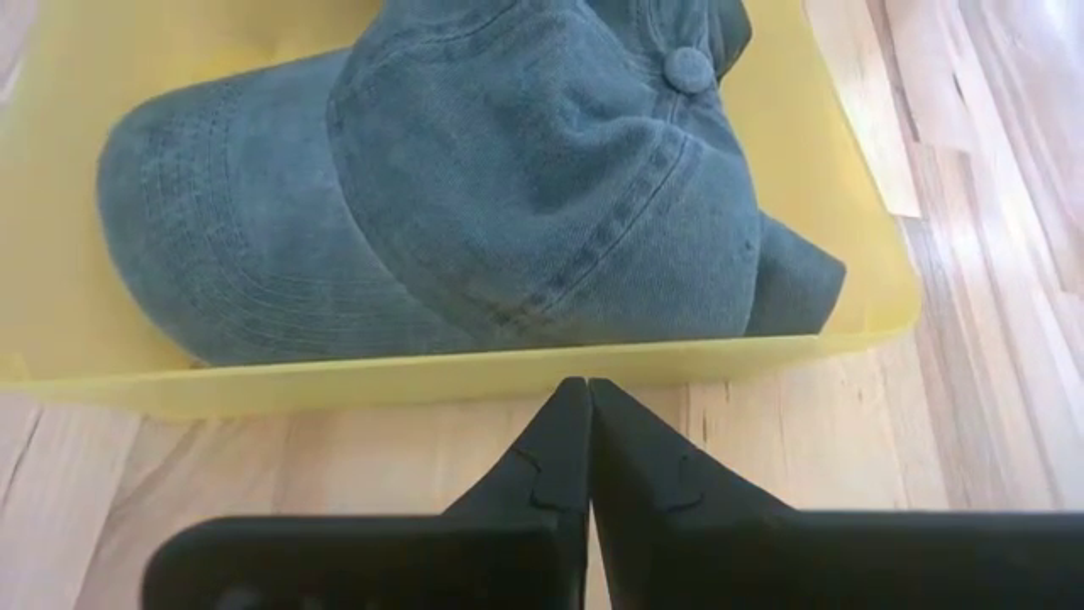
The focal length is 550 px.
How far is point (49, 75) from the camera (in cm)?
16.4
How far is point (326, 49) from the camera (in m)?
0.253
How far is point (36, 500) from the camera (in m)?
0.165
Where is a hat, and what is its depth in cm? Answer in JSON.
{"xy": [461, 187], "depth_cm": 15.1}
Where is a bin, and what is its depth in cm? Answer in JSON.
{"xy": [119, 49], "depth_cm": 19.4}
